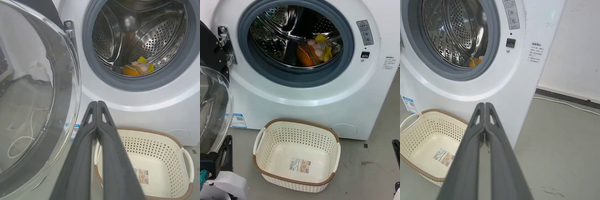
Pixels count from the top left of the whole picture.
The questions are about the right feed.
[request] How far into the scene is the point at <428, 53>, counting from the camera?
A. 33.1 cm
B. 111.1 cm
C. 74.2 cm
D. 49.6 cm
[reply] D. 49.6 cm
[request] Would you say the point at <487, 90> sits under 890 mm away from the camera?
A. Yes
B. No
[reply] A. Yes
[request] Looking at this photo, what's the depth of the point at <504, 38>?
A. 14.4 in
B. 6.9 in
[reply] A. 14.4 in
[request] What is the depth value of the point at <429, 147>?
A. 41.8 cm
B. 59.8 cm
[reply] B. 59.8 cm
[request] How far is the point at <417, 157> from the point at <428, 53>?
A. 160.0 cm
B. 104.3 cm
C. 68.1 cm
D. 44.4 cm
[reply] D. 44.4 cm
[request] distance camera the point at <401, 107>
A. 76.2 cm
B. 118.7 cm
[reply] A. 76.2 cm
